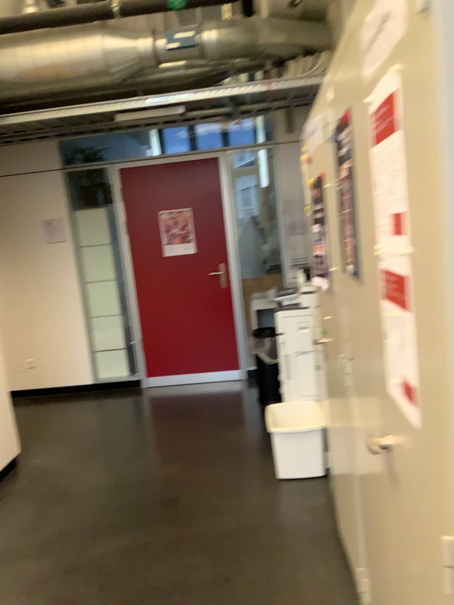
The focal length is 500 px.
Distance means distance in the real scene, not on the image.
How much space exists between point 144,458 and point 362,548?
1.85m

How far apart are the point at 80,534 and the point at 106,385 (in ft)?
8.21

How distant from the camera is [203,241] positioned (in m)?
4.68

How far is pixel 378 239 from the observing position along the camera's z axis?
1.02 metres

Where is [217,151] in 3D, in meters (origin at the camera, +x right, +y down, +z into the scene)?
(-0.08, -1.31, 4.53)

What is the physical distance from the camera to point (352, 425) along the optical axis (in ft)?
5.78

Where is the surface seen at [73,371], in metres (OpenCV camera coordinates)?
(-1.50, 0.74, 4.91)

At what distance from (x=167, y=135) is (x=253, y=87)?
4.42 feet

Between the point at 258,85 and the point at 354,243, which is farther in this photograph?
the point at 258,85

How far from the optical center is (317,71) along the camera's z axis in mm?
3508

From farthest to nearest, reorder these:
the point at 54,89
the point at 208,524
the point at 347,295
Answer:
1. the point at 54,89
2. the point at 208,524
3. the point at 347,295

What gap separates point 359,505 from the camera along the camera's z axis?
1721mm

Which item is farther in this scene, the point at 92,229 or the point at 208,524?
the point at 92,229

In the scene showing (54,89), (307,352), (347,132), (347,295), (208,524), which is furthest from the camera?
(54,89)

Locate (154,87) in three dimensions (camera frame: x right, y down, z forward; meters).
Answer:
(-0.50, -1.45, 3.48)

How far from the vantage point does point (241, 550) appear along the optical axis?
2.27m

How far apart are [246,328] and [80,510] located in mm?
2432

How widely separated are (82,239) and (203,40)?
2277 millimetres

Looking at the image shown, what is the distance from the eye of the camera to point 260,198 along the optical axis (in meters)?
4.67

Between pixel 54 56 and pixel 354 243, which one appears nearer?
pixel 354 243

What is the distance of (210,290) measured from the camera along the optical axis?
4742mm

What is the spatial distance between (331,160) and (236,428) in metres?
2.47

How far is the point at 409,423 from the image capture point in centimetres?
89
